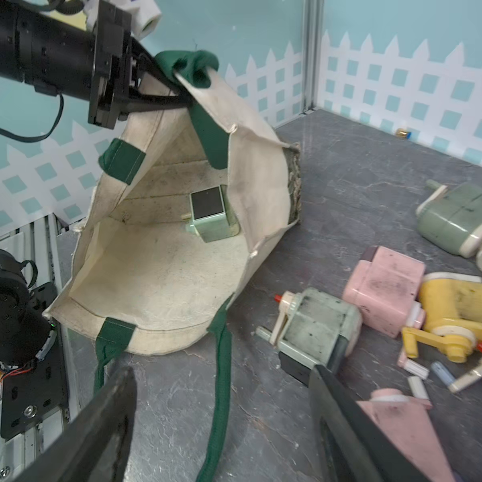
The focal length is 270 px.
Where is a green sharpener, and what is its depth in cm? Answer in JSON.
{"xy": [459, 215], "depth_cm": 35.0}
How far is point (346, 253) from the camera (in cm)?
40.6
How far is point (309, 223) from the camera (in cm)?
46.1
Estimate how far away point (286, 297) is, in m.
0.33
